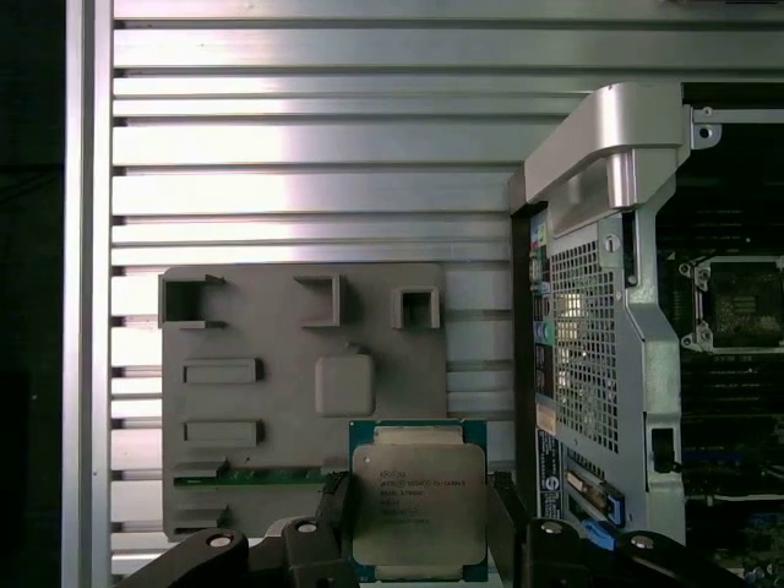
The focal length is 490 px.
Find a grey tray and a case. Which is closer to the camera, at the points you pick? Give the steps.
Grey tray: pixel (270, 332), depth ≈ 37.4 cm
Case: pixel (600, 136), depth ≈ 22.7 cm
Compare the depths: 22.7 < 37.4
Closer: case
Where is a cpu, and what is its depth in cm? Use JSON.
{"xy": [417, 495], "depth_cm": 15.2}
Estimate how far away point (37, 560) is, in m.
1.178
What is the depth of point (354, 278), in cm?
38.0
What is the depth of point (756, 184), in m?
0.370
